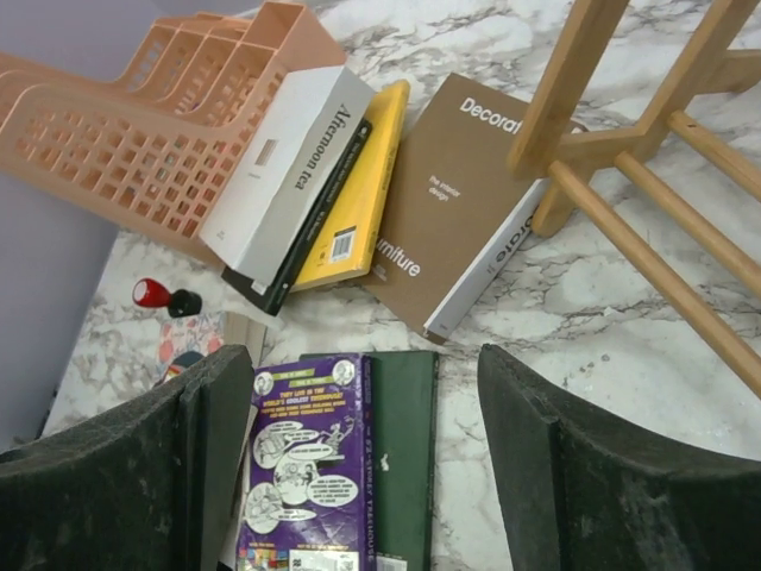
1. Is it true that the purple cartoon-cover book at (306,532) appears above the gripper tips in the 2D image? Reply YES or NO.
NO.
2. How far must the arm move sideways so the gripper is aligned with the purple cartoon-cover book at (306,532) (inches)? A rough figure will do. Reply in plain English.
The left/right gap between the gripper fingers and the purple cartoon-cover book at (306,532) measures 2 inches to the left.
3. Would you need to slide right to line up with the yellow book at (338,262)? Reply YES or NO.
NO.
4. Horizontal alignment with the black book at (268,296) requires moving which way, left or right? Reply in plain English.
In the photo, the black book at (268,296) is found to the left of the gripper.
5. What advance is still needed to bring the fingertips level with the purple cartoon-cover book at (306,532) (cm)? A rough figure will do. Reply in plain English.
The forward offset of the purple cartoon-cover book at (306,532) from the gripper's fingertips along the approach axis is 4 centimetres.
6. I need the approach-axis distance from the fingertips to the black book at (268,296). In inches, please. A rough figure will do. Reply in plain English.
Only counting the approach direction, the black book at (268,296) is forward of the fingertip plane by 10 inches.
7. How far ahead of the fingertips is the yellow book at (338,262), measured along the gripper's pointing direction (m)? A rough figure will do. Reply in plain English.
The forward offset of the yellow book at (338,262) from the gripper's fingertips along the approach axis is 0.24 metres.
